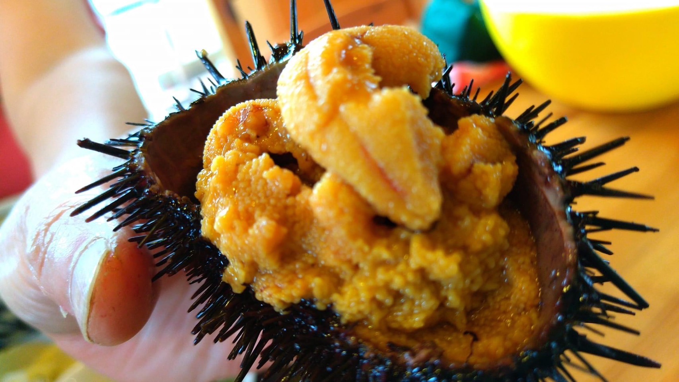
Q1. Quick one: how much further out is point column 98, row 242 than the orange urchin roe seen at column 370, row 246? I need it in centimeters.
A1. About 3 cm.

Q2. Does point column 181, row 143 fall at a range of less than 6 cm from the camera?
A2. Nope.

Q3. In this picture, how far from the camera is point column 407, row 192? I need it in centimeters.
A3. Looks like 7 cm.

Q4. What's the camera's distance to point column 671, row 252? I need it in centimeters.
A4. The camera is 10 cm from point column 671, row 252.

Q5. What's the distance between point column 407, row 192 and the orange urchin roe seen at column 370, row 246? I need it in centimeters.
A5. 1 cm

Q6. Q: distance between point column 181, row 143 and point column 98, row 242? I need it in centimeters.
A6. I'd say 3 cm.

